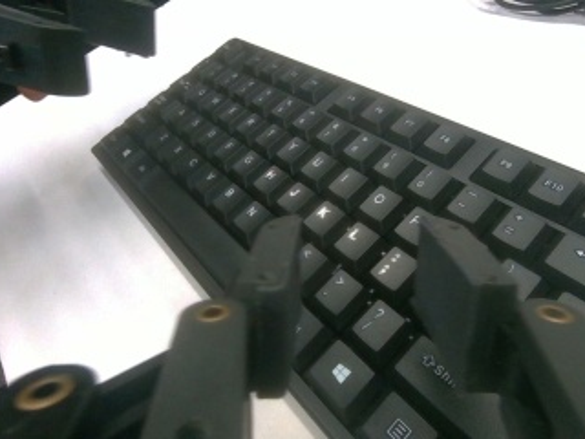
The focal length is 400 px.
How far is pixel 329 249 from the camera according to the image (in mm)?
156

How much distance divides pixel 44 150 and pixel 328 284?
0.273 m

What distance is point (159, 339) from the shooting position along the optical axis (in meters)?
0.181

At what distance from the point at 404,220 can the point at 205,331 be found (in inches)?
4.01

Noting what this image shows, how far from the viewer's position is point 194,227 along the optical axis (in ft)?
0.619

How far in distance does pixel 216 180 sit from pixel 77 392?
0.148 m

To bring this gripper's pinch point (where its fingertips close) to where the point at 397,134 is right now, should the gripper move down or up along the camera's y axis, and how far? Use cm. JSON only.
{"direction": "up", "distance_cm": 4.5}

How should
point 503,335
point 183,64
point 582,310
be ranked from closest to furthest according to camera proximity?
1. point 503,335
2. point 582,310
3. point 183,64

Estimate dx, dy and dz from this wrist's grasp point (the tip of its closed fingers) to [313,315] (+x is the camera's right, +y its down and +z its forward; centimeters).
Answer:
(-1.0, 2.7, 2.9)

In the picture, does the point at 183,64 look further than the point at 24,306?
Yes

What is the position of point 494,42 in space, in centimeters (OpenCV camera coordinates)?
(12.0, -10.5, 22.5)

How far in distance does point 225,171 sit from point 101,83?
0.218 metres

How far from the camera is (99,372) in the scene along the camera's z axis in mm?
181

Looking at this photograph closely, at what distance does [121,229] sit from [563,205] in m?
0.217

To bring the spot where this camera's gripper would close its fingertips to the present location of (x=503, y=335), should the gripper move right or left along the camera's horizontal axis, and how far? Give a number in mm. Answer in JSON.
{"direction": "right", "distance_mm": 19}

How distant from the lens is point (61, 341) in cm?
19.9

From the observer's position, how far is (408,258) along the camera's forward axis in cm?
13.9

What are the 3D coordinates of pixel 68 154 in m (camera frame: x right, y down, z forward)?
(-0.162, -0.047, 0.300)

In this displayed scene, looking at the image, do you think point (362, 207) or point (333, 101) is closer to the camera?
point (362, 207)

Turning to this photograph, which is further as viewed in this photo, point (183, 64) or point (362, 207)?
point (183, 64)

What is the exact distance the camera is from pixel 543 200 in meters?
0.133

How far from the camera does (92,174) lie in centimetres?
27.5

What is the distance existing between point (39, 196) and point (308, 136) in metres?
0.198

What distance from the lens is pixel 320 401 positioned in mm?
126

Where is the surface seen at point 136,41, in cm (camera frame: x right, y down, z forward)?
(-7.4, -8.5, 19.5)

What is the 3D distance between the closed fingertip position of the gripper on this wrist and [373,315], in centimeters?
3.4

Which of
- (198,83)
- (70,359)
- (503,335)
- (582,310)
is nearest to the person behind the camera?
(503,335)
